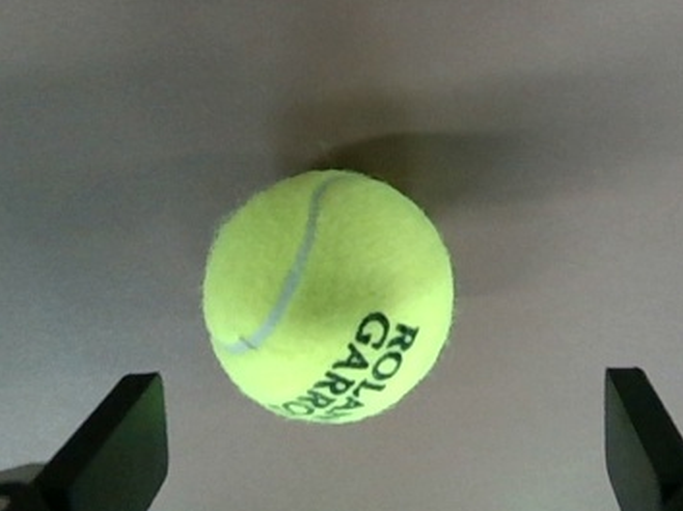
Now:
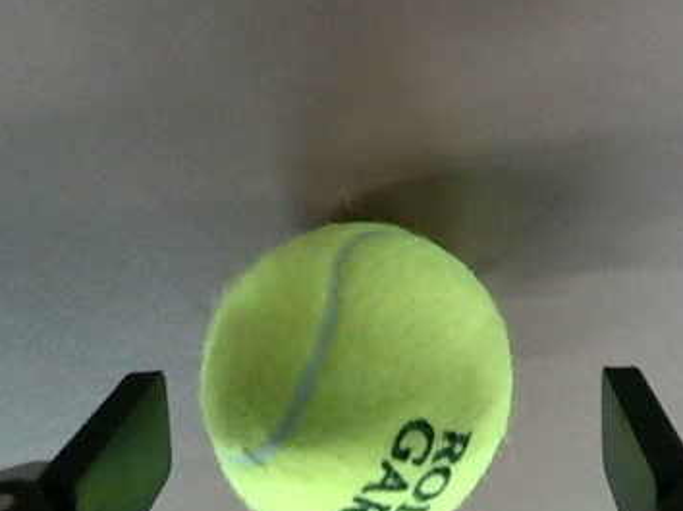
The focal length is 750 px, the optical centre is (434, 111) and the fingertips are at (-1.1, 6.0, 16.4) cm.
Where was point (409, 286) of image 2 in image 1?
[372, 214]
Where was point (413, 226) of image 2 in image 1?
[376, 173]
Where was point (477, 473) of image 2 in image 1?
[423, 365]
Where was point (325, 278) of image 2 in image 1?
[305, 206]
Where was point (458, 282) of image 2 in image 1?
[410, 214]
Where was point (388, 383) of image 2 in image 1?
[354, 283]
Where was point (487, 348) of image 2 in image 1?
[433, 264]
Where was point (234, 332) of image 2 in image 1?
[232, 247]
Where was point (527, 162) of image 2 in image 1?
[483, 119]
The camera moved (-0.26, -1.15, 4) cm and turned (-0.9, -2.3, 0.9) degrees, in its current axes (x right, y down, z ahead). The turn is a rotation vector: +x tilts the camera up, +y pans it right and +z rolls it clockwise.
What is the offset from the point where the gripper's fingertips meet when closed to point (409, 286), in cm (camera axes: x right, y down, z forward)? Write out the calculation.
In image 1: (372, 214)
Lens distortion: small
Without the rotation = (372, 214) rotated by (0.9, 2.3, -0.9) degrees = (404, 203)
Shift in y = 203 − 286 = -83 px
Pixels from centre = 203 − 111 = 92 px
Depth = (focal length × move down − pixels from centre × move ahead) ÷ shift = (750 × (-1.15) − 92 × 4) ÷ (-83) = (-862.5 − 368) ÷ (-83) = -1230.5 ÷ (-83) = 14.8 cm
Right of the camera = (x − centre x) × depth ÷ focal length = (409 − 434) × 14.8 ÷ 750 = -0.5 cm
Down from the camera = (y − centre y) × depth ÷ focal length = (286 − 111) × 14.8 ÷ 750 = 3.5 cm
Offset = (right, down, depth) − fingertips = (-0.5, 3.5, 14.8) − (-1.1, 6.0, 16.4) = (0.6, -2.5, -1.6) cm
If I closed now, would that point be between the fingertips? no
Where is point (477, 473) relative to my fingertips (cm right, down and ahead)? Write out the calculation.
In image 1: (423, 365)
Lens distortion: small
Without the rotation = (423, 365) rotated by (0.9, 2.3, -0.9) degrees = (457, 352)
Shift in y = 352 − 473 = -121 px
Pixels from centre = 352 − 111 = 241 px
Depth = (focal length × move down − pixels from centre × move ahead) ÷ shift = (750 × (-1.15) − 241 × 4) ÷ (-121) = (-862.5 − 964) ÷ (-121) = -1826.5 ÷ (-121) = 15.1 cm
Right of the camera = (x − centre x) × depth ÷ focal length = (477 − 434) × 15.1 ÷ 750 = 0.9 cm
Down from the camera = (y − centre y) × depth ÷ focal length = (473 − 111) × 15.1 ÷ 750 = 7.3 cm
Offset = (right, down, depth) − fingertips = (0.9, 7.3, 15.1) − (-1.1, 6.0, 16.4) = (2.0, 1.3, -1.3) cm
If I closed now, would that point be between the fingertips? maybe
